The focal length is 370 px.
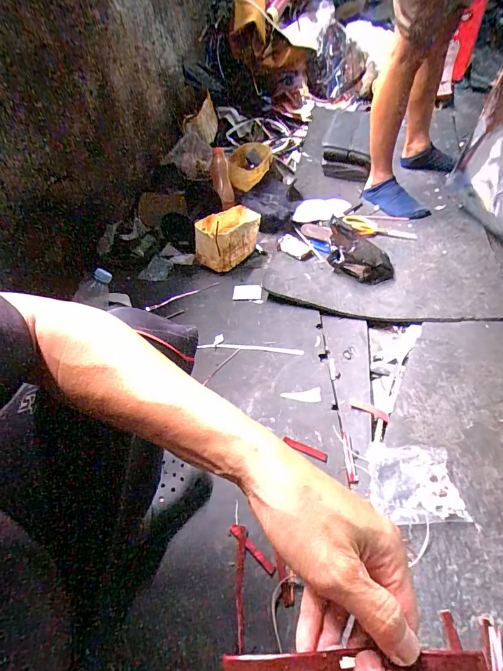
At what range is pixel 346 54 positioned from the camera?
169.4 cm

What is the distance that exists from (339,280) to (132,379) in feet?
2.702

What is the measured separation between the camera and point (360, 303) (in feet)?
3.032

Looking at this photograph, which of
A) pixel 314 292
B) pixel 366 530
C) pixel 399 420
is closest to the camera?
pixel 366 530

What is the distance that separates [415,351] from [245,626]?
0.589 meters

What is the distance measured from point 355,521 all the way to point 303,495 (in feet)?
0.108

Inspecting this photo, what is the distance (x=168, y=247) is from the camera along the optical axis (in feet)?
3.430

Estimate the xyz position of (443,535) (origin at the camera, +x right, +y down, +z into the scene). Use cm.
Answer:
(28.1, 29.5, 55.0)

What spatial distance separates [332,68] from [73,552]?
2.012m

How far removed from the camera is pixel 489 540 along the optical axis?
0.544 m

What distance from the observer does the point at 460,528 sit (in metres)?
0.557

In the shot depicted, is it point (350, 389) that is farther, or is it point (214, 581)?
point (350, 389)

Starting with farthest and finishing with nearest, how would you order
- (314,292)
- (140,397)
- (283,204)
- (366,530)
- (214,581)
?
(283,204) > (314,292) > (214,581) > (140,397) > (366,530)

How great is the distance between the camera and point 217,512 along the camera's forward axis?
2.010 ft

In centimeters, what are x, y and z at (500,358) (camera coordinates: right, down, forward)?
(49.8, 4.6, 74.9)

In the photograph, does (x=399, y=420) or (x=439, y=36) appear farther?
(x=439, y=36)

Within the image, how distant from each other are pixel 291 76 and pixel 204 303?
1.637 m

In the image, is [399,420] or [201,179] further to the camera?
[201,179]

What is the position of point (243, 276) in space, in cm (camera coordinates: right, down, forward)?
(-2.1, -15.5, 98.7)

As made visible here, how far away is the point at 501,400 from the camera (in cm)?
69.8

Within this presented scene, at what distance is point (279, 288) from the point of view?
3.094ft

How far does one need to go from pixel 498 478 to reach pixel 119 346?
2.093 feet

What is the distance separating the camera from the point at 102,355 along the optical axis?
0.920 ft
